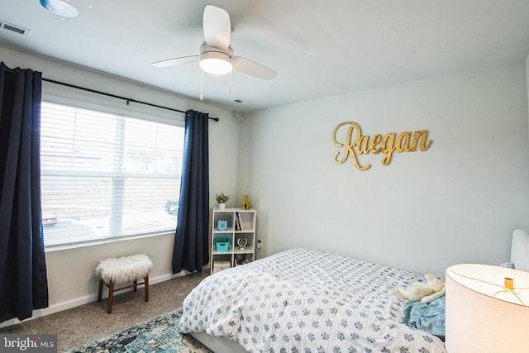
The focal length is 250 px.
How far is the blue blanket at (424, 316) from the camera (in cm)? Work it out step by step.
Opposite edges: (403, 316), (445, 316)
True size ≈ 25.2 cm
Size in pixels = 445 - 403 = 42 px
Distance from the camera = focal length · true size / size in pixels = 250 · 25.2 / 42 = 150.0 cm
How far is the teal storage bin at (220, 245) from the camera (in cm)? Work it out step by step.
Opposite edges: (213, 243), (229, 243)
True size ≈ 23.0 cm
Size in pixels = 229 - 213 = 16 px
Distance from the camera = focal length · true size / size in pixels = 250 · 23.0 / 16 = 359.4 cm
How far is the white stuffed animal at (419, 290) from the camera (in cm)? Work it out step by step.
Opposite edges: (400, 298), (440, 278)
True size ≈ 31.8 cm
Size in pixels = √((440 - 400)² + (298 - 278)²) = 45 px
Distance from the camera = focal length · true size / size in pixels = 250 · 31.8 / 45 = 176.7 cm
